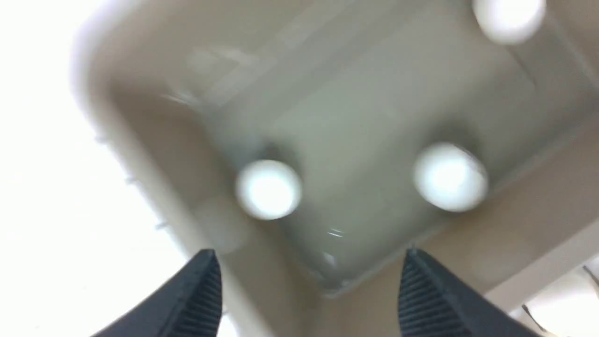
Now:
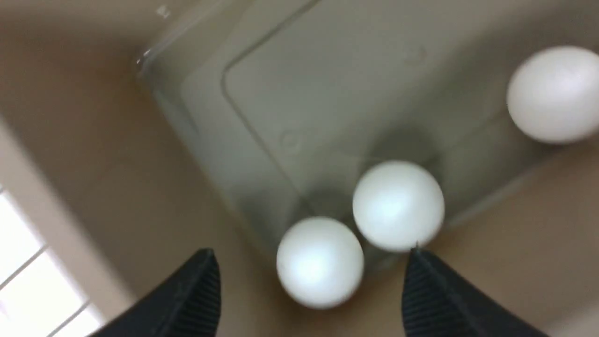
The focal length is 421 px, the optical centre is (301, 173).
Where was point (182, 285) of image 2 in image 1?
on the gripper
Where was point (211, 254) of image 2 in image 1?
on the gripper
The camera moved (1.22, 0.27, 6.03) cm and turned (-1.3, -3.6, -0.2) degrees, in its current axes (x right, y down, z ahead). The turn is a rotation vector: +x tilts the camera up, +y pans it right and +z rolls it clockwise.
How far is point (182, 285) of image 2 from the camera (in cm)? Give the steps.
In image 1: it moves with the camera, so can't triangulate
Estimated depth ~ 9.2 cm
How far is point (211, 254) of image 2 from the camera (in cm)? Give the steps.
In image 1: it moves with the camera, so can't triangulate
Estimated depth ~ 11.0 cm
